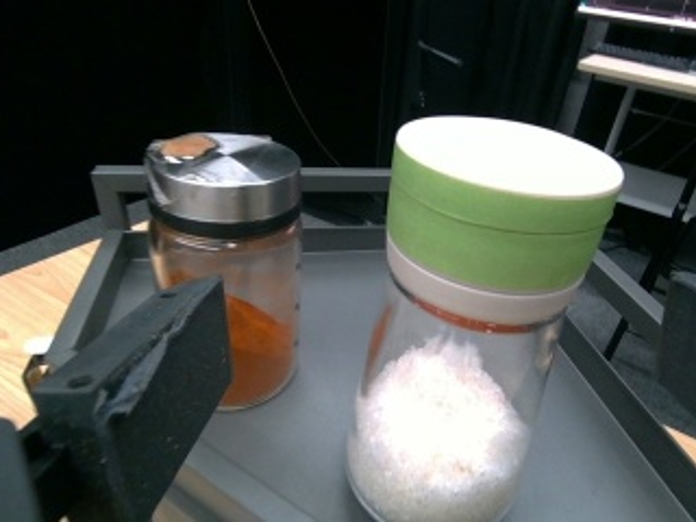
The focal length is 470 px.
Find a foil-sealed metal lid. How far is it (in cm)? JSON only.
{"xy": [222, 177], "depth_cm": 14.8}
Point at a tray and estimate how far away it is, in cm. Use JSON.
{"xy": [610, 470], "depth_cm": 19.7}
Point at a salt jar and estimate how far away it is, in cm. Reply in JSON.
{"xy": [503, 190], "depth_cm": 9.4}
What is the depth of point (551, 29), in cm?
192.8
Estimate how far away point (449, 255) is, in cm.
10.4
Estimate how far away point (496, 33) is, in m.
1.942
